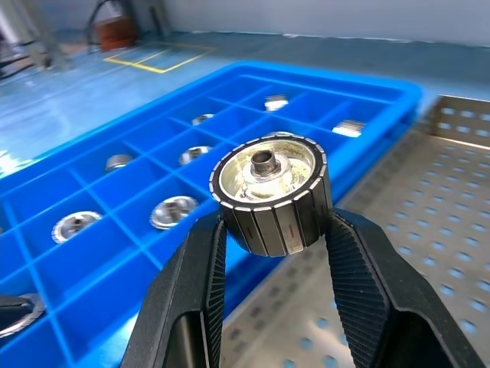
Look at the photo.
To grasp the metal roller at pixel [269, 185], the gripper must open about 3.2cm.
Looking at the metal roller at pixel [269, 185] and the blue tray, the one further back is the blue tray.
